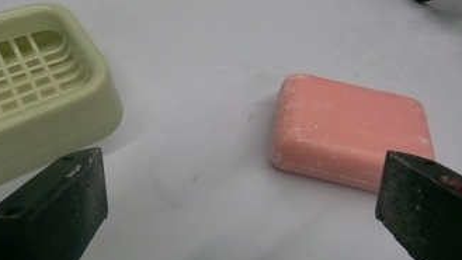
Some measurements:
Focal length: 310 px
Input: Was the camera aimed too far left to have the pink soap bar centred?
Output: Yes.
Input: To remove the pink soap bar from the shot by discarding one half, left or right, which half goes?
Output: Right.
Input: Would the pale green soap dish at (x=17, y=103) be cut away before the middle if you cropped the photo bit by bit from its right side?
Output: No.
